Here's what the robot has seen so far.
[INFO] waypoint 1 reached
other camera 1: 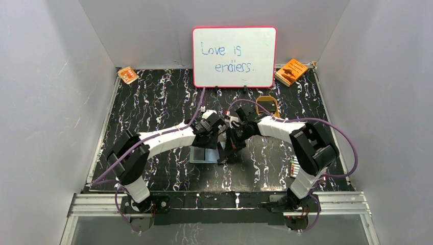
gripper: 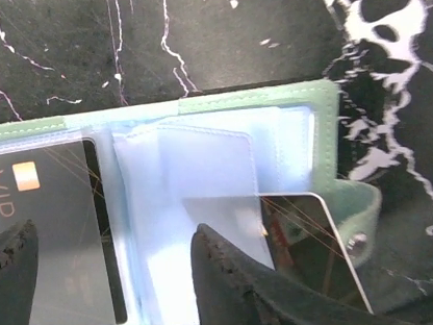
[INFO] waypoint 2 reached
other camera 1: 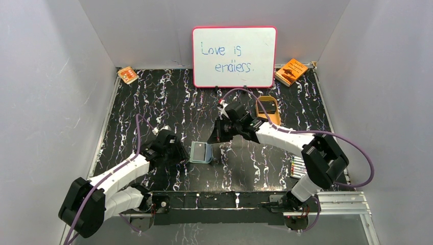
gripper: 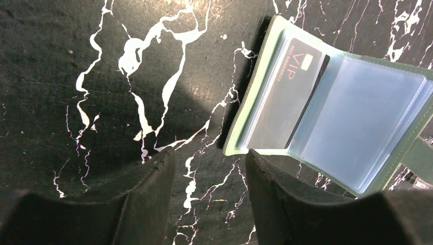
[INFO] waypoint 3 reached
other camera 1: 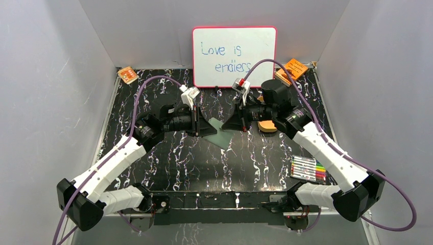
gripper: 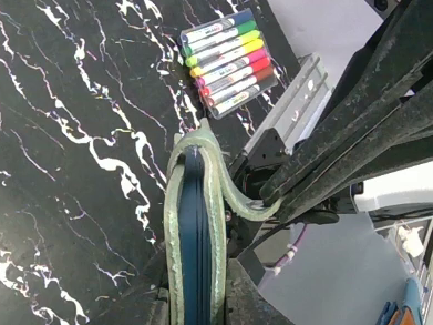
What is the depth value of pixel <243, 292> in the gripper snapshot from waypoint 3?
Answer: 0.102 metres.
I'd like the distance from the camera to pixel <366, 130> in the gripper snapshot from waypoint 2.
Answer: 0.163 metres.
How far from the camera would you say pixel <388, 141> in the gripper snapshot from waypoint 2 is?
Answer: 0.154 metres.
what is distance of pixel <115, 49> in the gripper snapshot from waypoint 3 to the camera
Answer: 0.479 metres.
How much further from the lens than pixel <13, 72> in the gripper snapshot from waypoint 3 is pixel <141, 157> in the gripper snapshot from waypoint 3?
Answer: 0.086 metres.
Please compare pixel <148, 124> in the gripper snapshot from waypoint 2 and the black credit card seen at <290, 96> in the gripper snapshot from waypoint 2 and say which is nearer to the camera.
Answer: Pixel <148, 124> in the gripper snapshot from waypoint 2.
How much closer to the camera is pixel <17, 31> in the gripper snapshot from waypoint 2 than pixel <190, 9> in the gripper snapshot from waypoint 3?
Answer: 0.477 metres.
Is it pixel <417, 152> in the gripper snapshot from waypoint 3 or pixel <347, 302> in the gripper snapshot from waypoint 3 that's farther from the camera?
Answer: Pixel <347, 302> in the gripper snapshot from waypoint 3.
